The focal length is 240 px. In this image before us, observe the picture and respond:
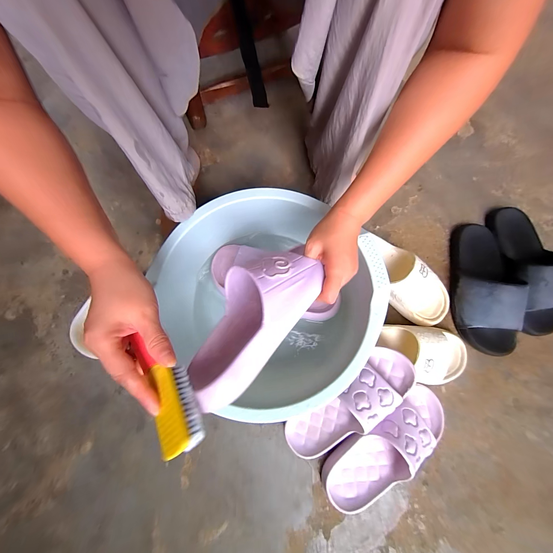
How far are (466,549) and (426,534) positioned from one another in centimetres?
6.4

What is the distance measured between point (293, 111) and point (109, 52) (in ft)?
1.613

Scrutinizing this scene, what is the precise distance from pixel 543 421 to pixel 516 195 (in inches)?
18.59

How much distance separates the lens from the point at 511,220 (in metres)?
0.522

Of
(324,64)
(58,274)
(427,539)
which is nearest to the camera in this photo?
(324,64)

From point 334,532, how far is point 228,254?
533 mm

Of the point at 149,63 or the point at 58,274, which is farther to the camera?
the point at 58,274

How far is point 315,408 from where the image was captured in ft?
1.103

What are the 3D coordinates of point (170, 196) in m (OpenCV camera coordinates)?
(-0.150, -0.114, 0.344)

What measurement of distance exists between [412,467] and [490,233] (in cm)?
47.5

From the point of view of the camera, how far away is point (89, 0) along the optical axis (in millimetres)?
183

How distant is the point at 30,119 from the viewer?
248 mm

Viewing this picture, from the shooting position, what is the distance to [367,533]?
16.55 inches

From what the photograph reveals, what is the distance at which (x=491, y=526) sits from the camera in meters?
0.408

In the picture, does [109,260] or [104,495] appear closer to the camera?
[109,260]

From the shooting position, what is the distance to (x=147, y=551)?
1.381 ft

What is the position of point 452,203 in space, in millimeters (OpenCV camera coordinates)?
(403, -167, 554)

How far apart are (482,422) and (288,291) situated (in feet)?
1.587

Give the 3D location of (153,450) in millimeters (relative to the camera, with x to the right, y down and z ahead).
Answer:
(-230, 325, 454)

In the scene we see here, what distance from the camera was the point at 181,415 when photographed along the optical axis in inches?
8.61

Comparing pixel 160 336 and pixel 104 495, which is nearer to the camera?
pixel 160 336

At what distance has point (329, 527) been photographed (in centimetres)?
42.5

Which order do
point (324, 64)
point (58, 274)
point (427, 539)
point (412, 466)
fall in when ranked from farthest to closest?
point (58, 274) > point (427, 539) > point (412, 466) > point (324, 64)
